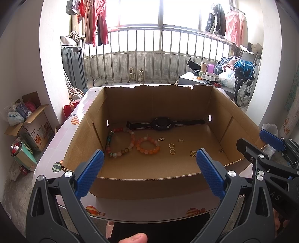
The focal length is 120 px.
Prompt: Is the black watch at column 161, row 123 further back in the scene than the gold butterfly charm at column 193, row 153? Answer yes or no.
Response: Yes

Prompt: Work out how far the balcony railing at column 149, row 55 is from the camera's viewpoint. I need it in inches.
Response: 69.8 in

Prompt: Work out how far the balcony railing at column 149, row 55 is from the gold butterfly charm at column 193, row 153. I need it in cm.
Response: 192.5 cm

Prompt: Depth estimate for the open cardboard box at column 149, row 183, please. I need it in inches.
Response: 4.1 in

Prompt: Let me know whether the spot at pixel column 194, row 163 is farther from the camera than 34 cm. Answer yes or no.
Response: No

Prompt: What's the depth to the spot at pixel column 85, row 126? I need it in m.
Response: 0.160 m

